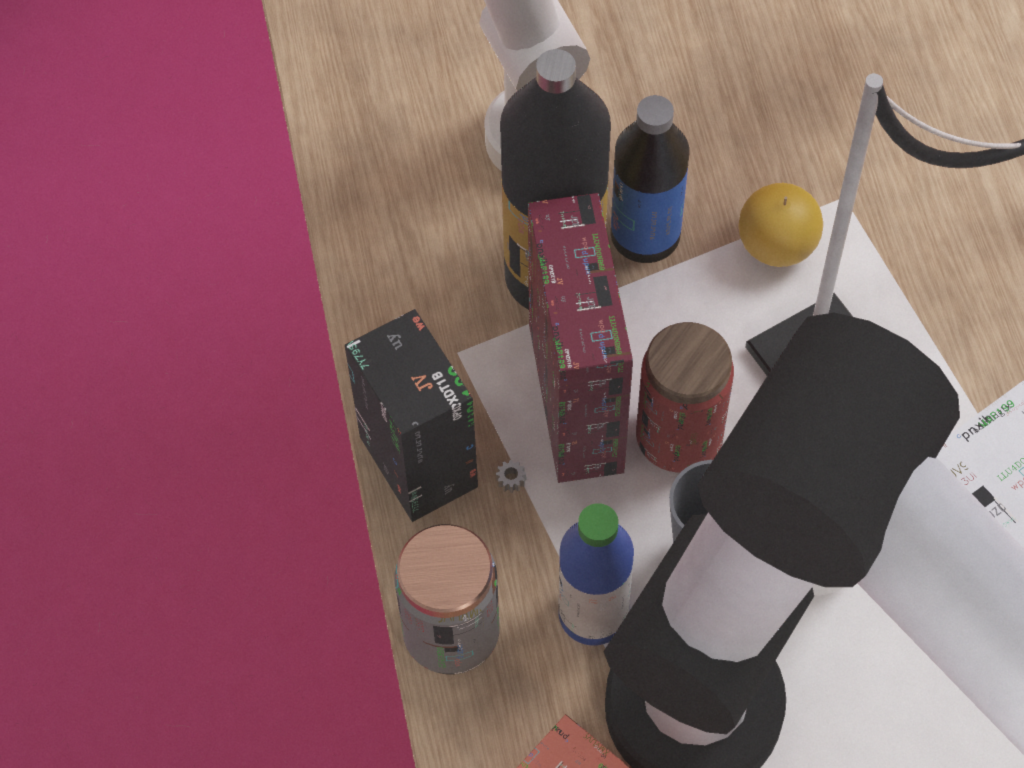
(1) please estimate depth for the jar at column 448, row 599
Solution: 5.4 ft.
(2) If I'm looking through this camera, how far away is the bottle at column 649, row 183?
Solution: 6.0 ft.
(3) What's the 3D distance the bottle at column 649, row 183 to the spot at column 506, row 227?
Solution: 0.4 ft.
(4) the depth at the box at column 413, row 414?
Solution: 5.5 ft.
(5) Where along the depth axis is the spot at column 506, row 227, counting from the camera?
Solution: 6.0 ft.
(6) For this image, determine the depth of the spot at column 698, row 671.
Solution: 5.0 ft.
